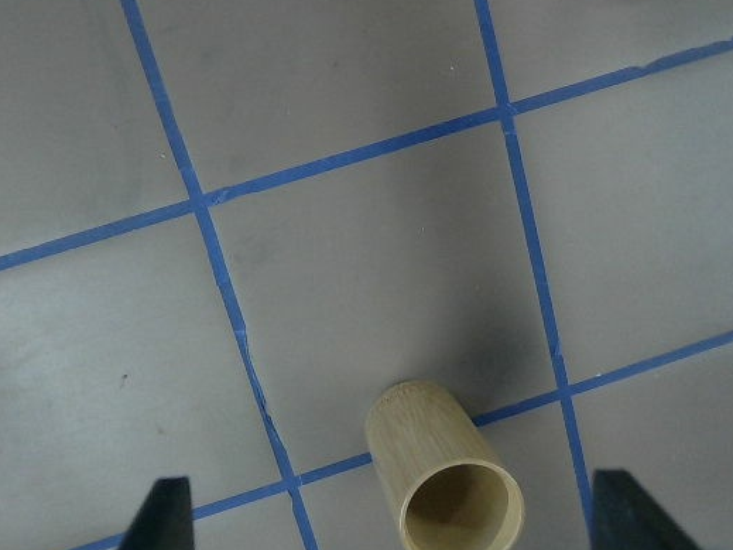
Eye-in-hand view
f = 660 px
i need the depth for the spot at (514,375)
It's about 54.5 centimetres away.
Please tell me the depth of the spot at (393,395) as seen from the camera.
I'd say 51.3 centimetres.
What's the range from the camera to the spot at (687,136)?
About 51.9 centimetres.
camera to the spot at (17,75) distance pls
The depth is 42.8 centimetres.
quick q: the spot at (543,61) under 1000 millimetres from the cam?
Yep.
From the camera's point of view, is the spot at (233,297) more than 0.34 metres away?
Yep.
